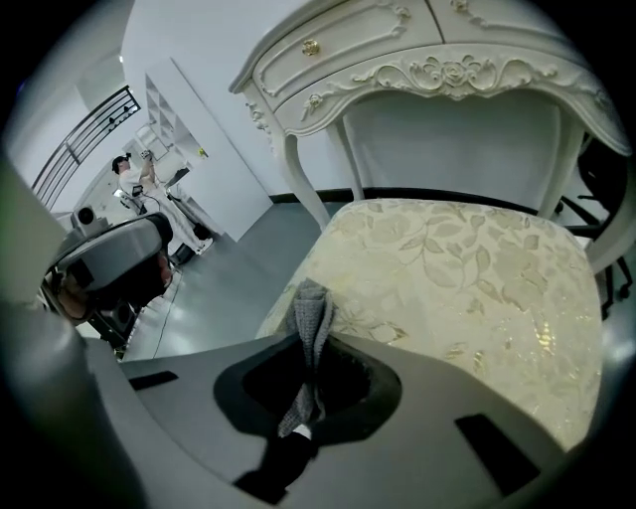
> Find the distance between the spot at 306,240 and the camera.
Around 975 mm.
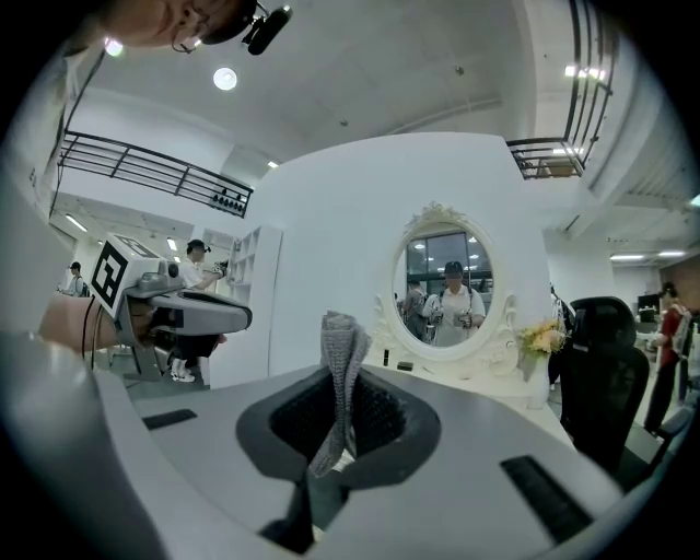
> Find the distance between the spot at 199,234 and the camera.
Around 2324 mm.
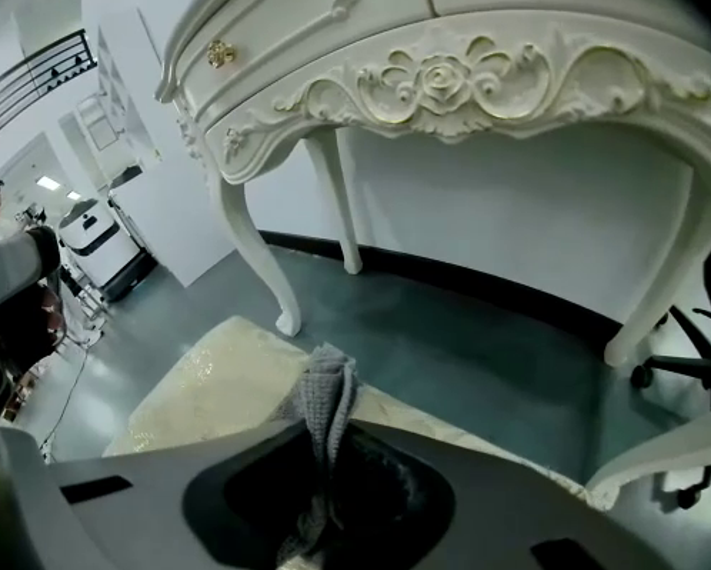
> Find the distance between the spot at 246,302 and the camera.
Around 967 mm.
